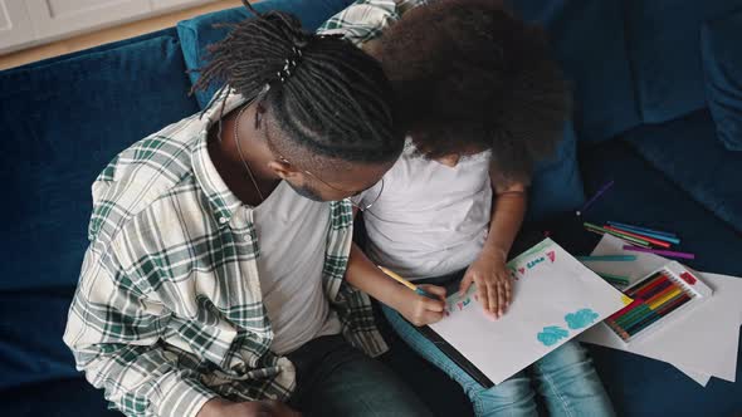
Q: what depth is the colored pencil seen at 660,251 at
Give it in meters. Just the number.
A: 1.957
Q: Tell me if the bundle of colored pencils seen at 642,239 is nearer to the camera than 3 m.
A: yes
